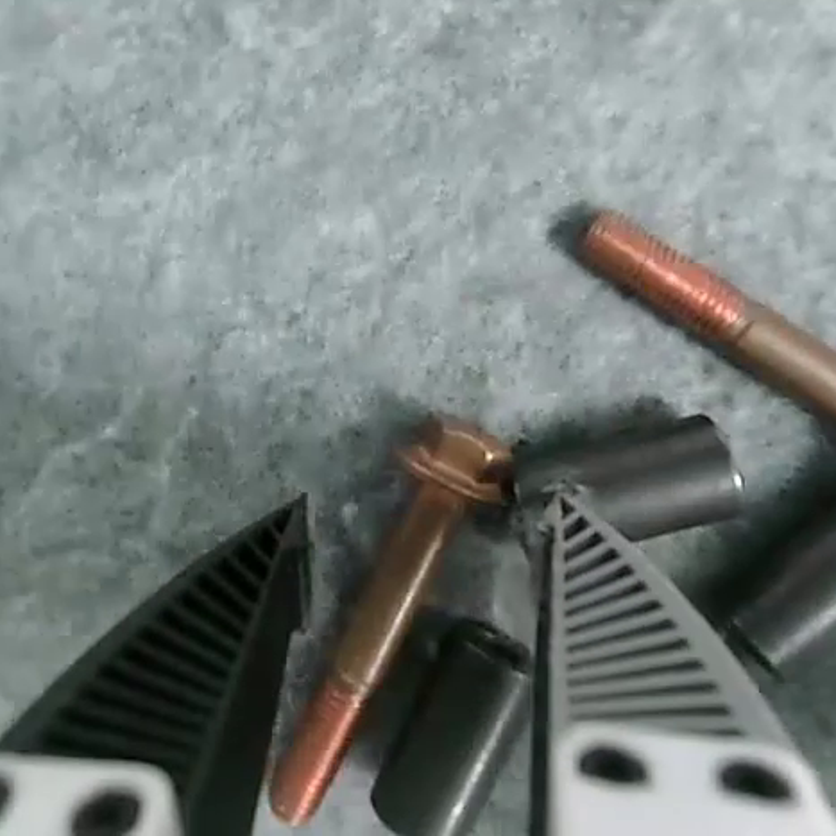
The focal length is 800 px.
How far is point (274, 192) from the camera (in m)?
0.114
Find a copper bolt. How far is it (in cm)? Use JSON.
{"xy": [403, 577], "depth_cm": 11.8}
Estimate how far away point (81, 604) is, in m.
0.124
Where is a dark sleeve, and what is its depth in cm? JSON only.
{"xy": [452, 731], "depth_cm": 11.7}
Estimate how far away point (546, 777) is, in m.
0.076
